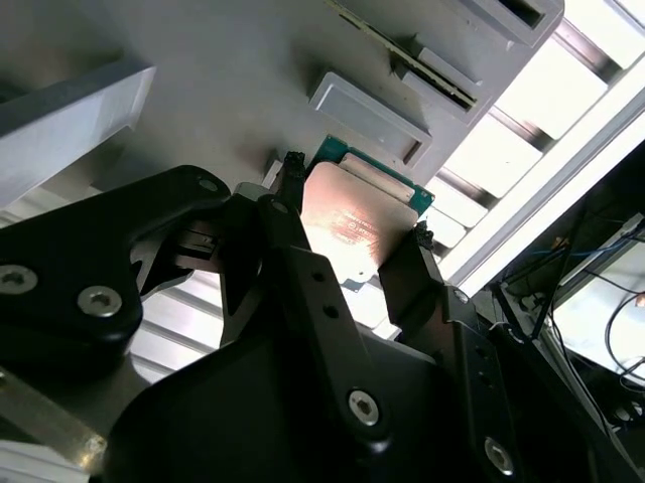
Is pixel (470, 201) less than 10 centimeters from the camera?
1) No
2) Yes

1

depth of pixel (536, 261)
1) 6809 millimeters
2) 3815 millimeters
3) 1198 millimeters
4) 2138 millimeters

3

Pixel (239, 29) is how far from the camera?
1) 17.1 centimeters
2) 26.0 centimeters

1

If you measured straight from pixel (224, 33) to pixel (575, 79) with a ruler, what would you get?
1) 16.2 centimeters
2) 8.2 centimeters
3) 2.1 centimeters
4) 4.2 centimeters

1

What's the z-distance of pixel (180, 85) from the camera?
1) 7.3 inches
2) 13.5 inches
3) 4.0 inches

1

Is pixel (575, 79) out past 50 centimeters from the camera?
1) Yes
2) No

2

